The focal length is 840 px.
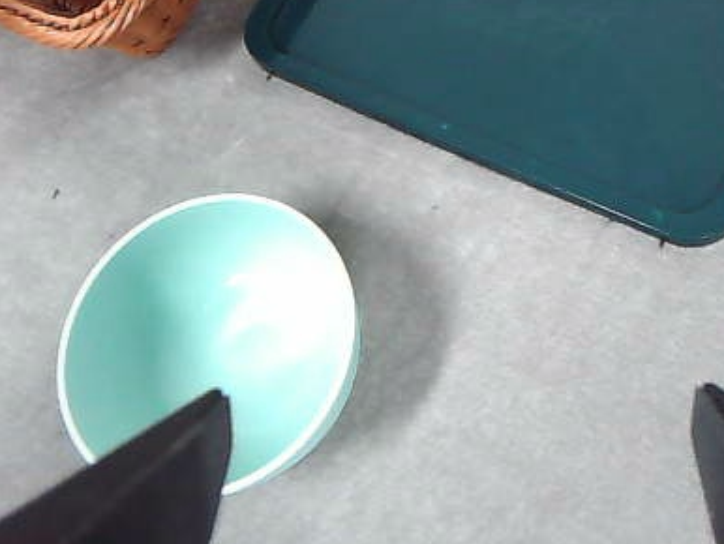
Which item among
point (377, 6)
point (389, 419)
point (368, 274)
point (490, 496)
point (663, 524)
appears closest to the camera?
point (663, 524)

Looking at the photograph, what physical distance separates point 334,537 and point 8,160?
0.266 meters

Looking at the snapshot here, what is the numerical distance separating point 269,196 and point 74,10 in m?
0.168

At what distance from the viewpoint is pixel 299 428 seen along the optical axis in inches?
14.57

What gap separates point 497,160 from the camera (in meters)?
0.379

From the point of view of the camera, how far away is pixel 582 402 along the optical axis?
34.0 centimetres

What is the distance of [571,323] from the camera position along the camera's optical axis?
352 mm

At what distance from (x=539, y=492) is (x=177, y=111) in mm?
263

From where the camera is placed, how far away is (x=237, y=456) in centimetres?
36.5

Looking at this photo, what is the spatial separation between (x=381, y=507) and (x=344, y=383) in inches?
2.21

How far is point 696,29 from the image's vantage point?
373mm

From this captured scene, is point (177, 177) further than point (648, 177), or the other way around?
point (177, 177)

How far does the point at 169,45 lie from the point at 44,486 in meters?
0.227

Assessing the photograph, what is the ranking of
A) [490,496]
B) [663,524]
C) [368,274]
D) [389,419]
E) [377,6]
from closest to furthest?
[663,524]
[490,496]
[389,419]
[368,274]
[377,6]

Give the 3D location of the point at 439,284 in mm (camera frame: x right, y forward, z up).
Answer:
(34, 375, -6)

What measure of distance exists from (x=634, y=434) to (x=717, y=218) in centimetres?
9.6

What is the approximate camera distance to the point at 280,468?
332mm

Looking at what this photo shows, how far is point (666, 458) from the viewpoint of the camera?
1.064 ft

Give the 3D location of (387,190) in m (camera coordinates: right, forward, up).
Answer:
(0.012, 0.397, 0.038)

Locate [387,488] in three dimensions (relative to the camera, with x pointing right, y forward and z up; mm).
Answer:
(11, 353, -88)

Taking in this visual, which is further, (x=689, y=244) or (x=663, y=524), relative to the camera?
(x=689, y=244)

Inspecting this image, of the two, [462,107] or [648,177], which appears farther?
[462,107]

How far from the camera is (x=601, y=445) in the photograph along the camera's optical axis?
0.333 meters
